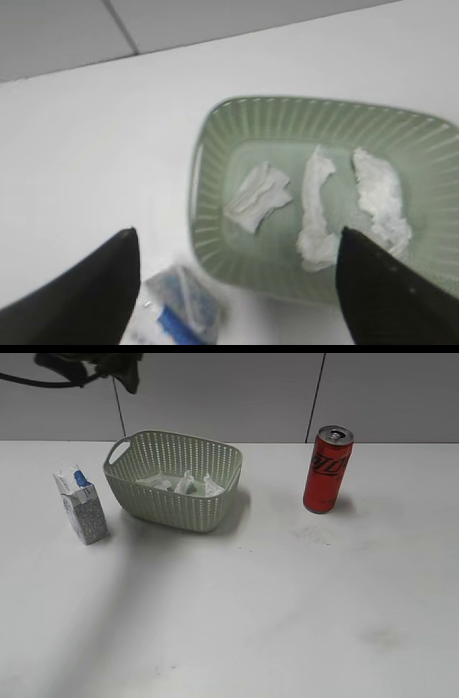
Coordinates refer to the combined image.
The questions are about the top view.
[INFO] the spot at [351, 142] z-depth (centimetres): 34.9
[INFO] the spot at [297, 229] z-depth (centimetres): 34.3
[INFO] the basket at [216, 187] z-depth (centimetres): 33.8
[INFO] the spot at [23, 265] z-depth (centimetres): 34.0
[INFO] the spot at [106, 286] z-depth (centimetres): 9.3
